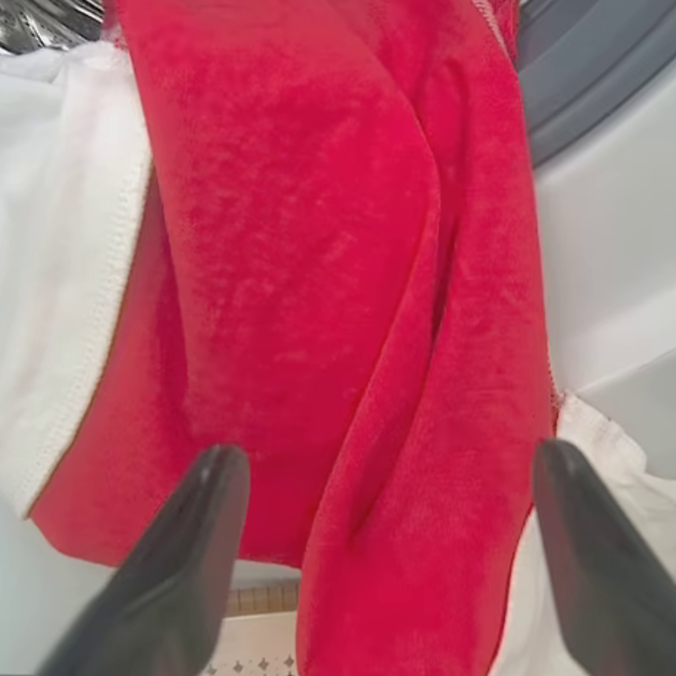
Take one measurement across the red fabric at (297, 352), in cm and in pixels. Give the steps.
Actual size ~ 12.0 cm
Edges: (118, 328), (550, 386)
Size in pixels = sqrt((550 - 118)**2 + (386 - 328)**2) = 436 px
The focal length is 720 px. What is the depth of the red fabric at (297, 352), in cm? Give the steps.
Distance = focal length * actual size / size in pixels = 720 * 12.0 / 436 = 19.8 cm
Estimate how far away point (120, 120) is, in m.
0.178
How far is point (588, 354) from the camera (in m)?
0.245
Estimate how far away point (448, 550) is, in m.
0.216
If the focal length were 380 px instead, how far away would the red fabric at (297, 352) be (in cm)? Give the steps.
Distance = focal length * actual size / size in pixels = 380 * 12.0 / 436 = 10.5 cm
